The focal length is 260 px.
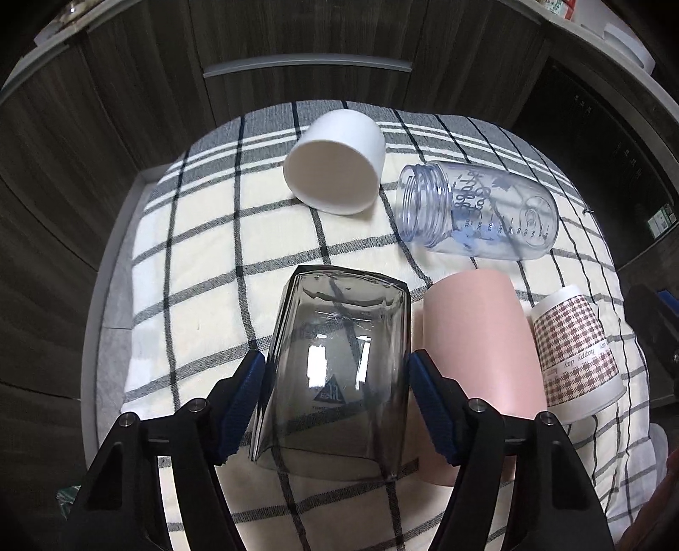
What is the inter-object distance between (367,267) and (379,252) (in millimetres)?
16

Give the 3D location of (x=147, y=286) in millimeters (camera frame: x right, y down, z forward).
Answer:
(-147, -1, 165)

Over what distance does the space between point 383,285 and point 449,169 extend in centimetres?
9.4

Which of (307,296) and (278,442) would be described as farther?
(307,296)

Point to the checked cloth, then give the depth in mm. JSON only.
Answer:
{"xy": [204, 263], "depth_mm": 175}

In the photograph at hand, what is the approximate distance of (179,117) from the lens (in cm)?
59.4

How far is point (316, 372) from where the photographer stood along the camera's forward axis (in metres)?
0.099

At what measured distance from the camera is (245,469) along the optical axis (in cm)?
12.2

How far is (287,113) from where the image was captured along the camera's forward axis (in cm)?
26.2

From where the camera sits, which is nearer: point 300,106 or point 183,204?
point 183,204

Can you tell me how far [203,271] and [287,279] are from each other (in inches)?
2.50

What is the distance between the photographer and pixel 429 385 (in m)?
0.085

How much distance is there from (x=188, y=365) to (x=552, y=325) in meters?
0.254

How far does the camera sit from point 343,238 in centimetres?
19.1

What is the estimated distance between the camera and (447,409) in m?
0.072

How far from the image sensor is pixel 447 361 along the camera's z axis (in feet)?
0.369

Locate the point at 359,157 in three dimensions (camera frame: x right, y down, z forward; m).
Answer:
(0.014, -0.080, 0.147)

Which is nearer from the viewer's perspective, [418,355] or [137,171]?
[418,355]
